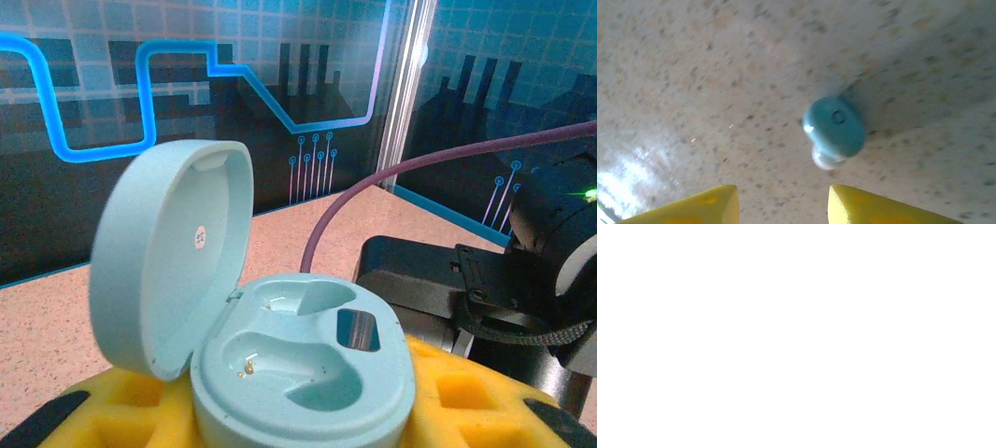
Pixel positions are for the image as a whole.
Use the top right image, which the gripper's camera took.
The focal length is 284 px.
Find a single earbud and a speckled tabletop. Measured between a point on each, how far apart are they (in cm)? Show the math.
Single earbud: pixel (835, 129), depth ≈ 9.0 cm
Speckled tabletop: pixel (691, 27), depth ≈ 10.9 cm
Offset across the image ≈ 6.3 cm
Depth offset = 10.9 - 9.0 = 1.9 cm
Straight-line distance = sqrt(offset across the image^2 + depth offset^2) = sqrt(6.3^2 + 1.9^2) = 6.6 cm
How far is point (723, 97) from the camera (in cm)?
11.8
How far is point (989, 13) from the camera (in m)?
0.067
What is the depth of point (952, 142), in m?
0.085
